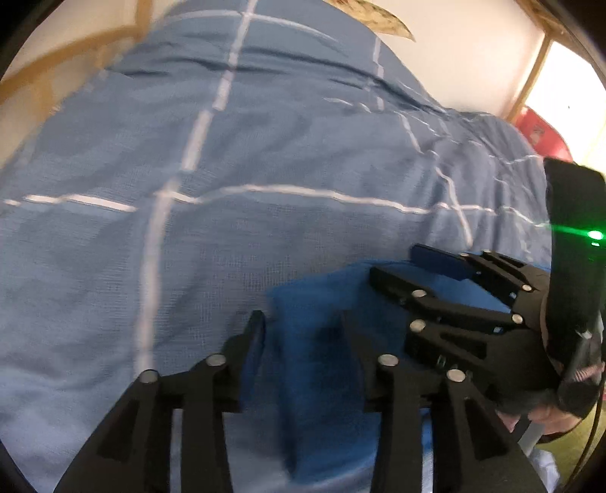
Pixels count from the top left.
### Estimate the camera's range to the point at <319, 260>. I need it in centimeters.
16.0 cm.

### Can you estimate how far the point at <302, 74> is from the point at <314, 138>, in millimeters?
268 mm.

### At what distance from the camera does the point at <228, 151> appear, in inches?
7.6 in.

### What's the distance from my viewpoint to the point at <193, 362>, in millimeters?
114 mm.

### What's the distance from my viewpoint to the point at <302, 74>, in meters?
0.360 m.

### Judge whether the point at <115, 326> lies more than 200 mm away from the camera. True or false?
False.

